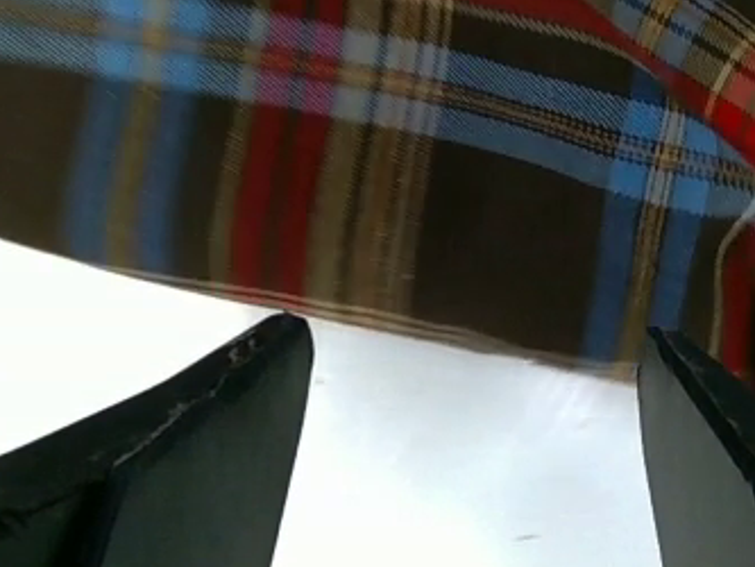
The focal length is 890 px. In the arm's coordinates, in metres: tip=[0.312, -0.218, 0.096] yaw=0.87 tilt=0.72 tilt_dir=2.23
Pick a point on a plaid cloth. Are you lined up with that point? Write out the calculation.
Plaid cloth: pixel (529, 21)
Going straight down, the gripper lands at: (433, 271)
Offset right in the image: about 0.020 m
Offset up in the image: about 0.056 m
Image right, in the arm's axes = (cos(yaw), sin(yaw)) = (cos(0.87), sin(0.87)) = (0.645, 0.764)
Image up, in the arm's axes = (-sin(yaw), cos(yaw)) = (-0.764, 0.645)
Move = offset right * image right + offset up * image up = 0.020 * (0.645, 0.764) + 0.056 * (-0.764, 0.645) = (-0.030, 0.051) m
Goal = tip + move = (0.312, -0.218) + (-0.030, 0.051) = (0.282, -0.167) m
Distance to move = sqrt((-0.030)^2 + 0.051^2) = 0.059 m
Lined up (within 0.02 m)? 0.059 >= 0.02, so no
